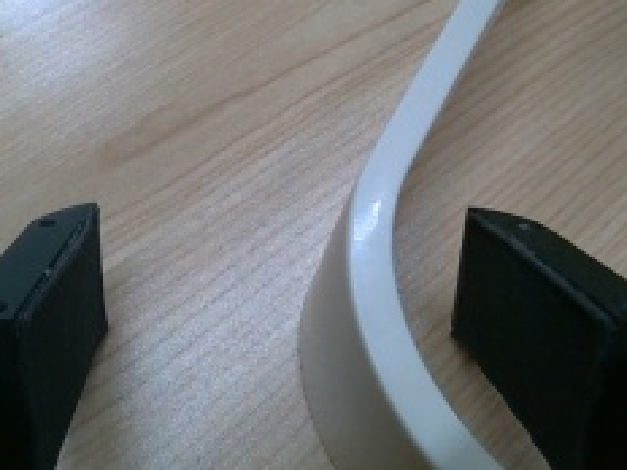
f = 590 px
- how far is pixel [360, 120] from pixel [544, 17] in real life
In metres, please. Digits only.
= 0.060
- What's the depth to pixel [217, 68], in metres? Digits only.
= 0.133
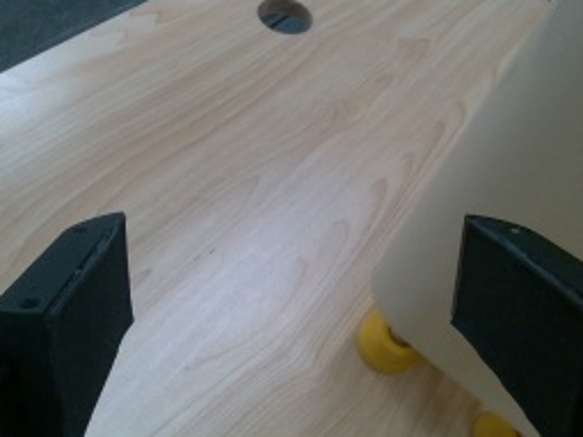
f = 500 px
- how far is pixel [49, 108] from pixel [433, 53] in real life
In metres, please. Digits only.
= 0.323
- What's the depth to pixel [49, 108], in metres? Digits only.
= 0.327
